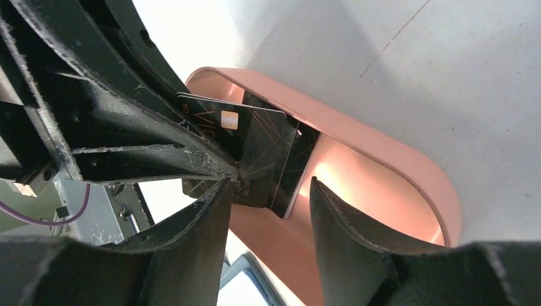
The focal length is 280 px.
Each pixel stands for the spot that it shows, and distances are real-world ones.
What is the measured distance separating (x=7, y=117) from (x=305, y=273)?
16.8 centimetres

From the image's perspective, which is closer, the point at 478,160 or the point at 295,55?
the point at 478,160

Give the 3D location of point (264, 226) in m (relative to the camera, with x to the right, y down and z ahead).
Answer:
(-0.006, 0.054, 0.201)

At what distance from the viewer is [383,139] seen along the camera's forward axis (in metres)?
0.139

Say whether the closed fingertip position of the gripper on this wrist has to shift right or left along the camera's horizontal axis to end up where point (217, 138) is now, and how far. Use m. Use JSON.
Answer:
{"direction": "left", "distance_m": 0.029}

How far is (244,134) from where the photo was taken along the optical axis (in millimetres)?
149

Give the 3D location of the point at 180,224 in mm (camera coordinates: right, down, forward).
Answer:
(-29, 22, 85)

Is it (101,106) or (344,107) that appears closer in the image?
(101,106)

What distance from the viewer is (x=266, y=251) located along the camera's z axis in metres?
0.181

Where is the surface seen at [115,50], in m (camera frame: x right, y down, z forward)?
(-0.066, -0.043, 0.113)

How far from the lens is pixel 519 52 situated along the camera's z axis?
11.0 centimetres

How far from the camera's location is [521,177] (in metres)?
0.117

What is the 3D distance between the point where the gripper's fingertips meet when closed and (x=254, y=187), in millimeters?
31

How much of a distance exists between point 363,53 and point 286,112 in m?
0.055

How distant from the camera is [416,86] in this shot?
0.136 metres

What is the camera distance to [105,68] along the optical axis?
0.105 metres

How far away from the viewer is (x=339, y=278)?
85mm

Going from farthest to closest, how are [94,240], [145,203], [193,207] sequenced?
1. [94,240]
2. [145,203]
3. [193,207]

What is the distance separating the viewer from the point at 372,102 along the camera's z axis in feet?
0.500

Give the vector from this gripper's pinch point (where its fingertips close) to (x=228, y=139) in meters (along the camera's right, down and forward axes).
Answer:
(-0.022, -0.024, 0.001)

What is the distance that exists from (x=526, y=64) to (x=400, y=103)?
4.9 centimetres

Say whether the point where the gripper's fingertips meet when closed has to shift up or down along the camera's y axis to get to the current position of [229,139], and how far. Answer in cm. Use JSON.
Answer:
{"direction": "up", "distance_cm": 2.4}

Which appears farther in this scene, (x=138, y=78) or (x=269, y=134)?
(x=269, y=134)

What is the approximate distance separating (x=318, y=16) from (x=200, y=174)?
116 millimetres

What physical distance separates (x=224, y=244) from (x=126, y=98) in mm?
75

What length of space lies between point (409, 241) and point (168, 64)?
5.18 inches

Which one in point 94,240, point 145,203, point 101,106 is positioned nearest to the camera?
point 101,106
